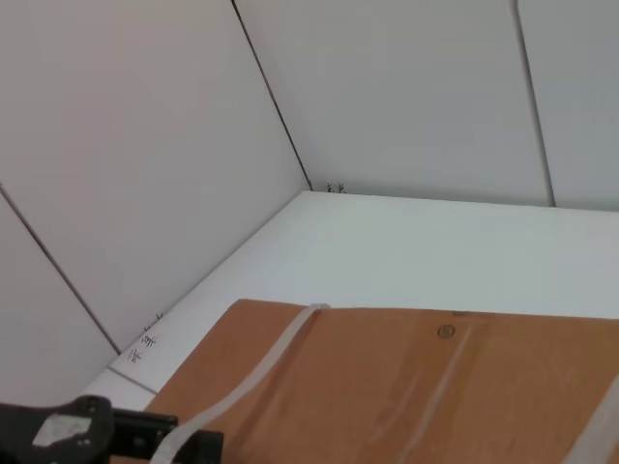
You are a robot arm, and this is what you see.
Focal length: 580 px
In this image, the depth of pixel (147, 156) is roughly 80.0 cm.
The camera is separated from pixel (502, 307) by 57.6 cm.
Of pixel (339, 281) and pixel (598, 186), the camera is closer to pixel (598, 186).
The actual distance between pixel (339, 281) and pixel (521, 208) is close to 23.5 cm.
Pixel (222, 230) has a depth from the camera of 91.0 cm.
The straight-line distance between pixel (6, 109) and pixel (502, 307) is 58.2 cm.
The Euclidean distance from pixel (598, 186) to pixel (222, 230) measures 52.9 cm.
